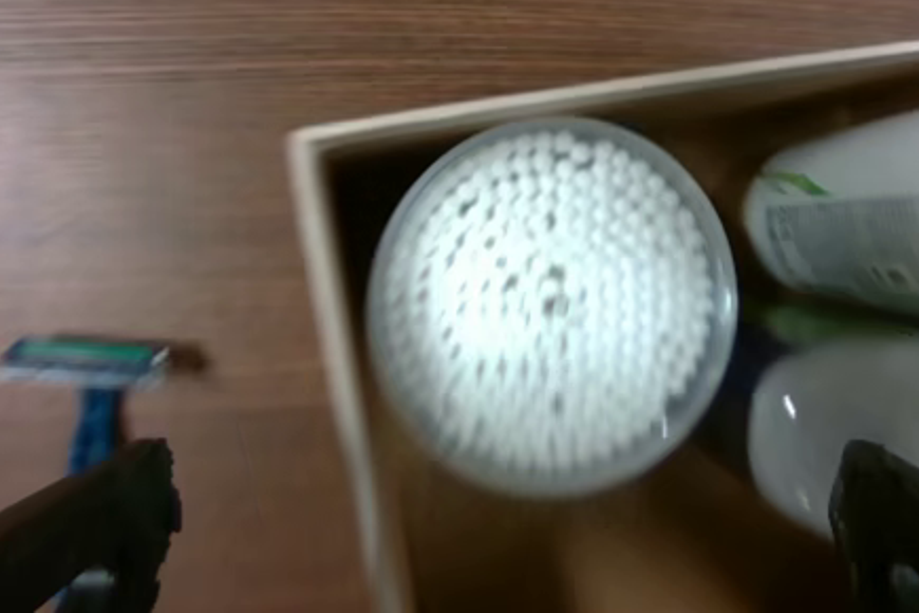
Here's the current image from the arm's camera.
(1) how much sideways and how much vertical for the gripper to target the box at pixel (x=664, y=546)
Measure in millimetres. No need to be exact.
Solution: Slide 56 millimetres to the right and 133 millimetres down.
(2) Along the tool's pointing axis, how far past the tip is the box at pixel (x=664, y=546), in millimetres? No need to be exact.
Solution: Something like 98 millimetres.
